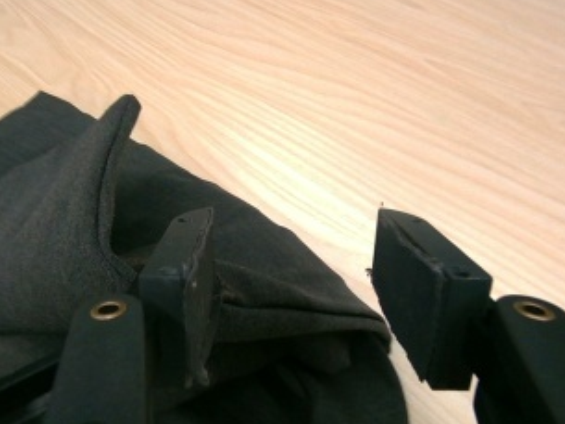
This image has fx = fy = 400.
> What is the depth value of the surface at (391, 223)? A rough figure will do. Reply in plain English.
Approximately 9 cm.
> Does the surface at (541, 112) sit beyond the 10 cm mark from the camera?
Yes.
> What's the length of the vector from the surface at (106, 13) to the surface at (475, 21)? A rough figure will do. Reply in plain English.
Approximately 31 cm.
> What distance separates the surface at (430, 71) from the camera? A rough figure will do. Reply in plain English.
The camera is 30 cm from the surface at (430, 71).
